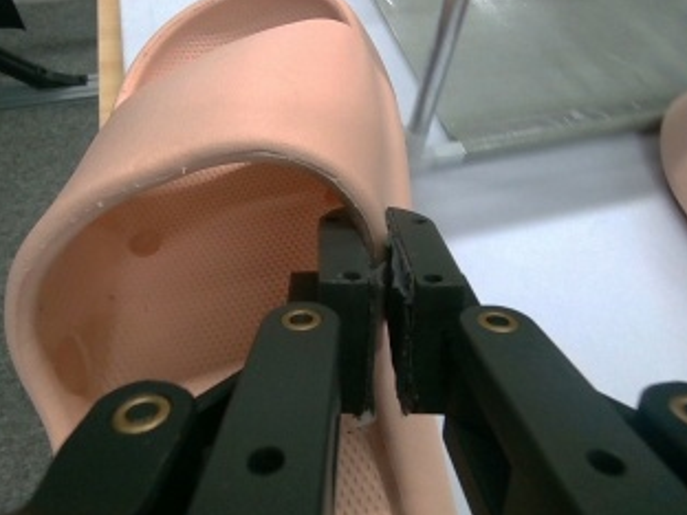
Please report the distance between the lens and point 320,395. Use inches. Looks like 2.4 inches.
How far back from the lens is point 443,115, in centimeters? Depth: 27.2 centimeters.
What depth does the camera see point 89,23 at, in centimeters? Its depth is about 131.7 centimeters.
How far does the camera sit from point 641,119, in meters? Somewhere near 0.277 meters.
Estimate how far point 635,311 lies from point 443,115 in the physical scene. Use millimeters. Around 141 millimeters.
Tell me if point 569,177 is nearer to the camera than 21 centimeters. no
